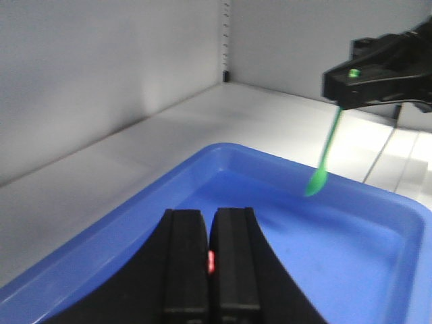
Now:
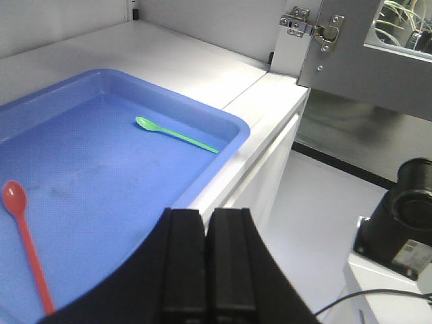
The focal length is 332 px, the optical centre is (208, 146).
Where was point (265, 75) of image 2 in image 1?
[394, 132]
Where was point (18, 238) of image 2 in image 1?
out of view
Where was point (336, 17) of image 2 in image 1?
out of view
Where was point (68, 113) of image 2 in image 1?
[189, 199]
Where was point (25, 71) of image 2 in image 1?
[131, 149]
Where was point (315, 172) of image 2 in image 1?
hidden
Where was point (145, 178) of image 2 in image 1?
[314, 296]
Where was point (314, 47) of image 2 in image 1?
out of view
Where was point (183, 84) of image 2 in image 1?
[304, 151]
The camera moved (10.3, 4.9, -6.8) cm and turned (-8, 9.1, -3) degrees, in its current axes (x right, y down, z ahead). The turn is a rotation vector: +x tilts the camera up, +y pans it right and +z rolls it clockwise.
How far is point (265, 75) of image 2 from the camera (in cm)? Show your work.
In image 1: (394, 132)
Lens distortion: small
With the camera's turn undone = (394, 132) rotated by (8, -9.1, 3) degrees = (333, 96)
Disparity in x = 333 − 265 = 68 px
Pixels from centre = 333 − 208 = 125 px
Depth = (focal length × move right − pixels from centre × move ahead) ÷ disparity = (332 × 10.3 − 125 × (-6.8)) ÷ 68 = (3419.6 − (-850)) ÷ 68 = 4269.6 ÷ 68 = 62.8 cm
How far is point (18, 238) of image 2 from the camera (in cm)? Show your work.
In image 1: out of view, so can't triangulate
Depth ≈ 28.7 cm
